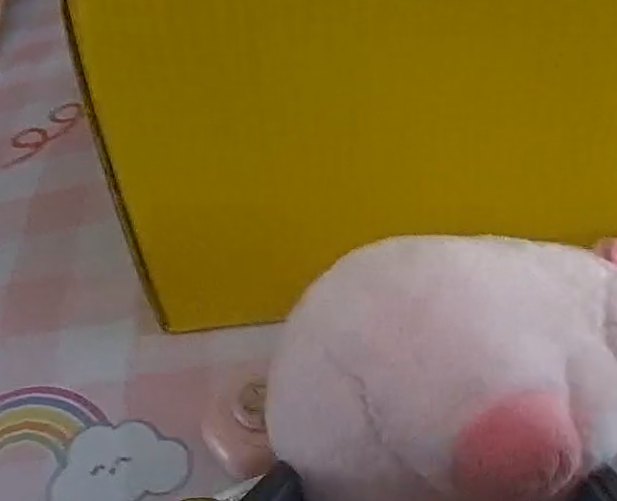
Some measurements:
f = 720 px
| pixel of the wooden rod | Not in frame. |
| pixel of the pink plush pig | (481, 385) |
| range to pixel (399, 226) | 20 centimetres. |
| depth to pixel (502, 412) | 11 centimetres. |
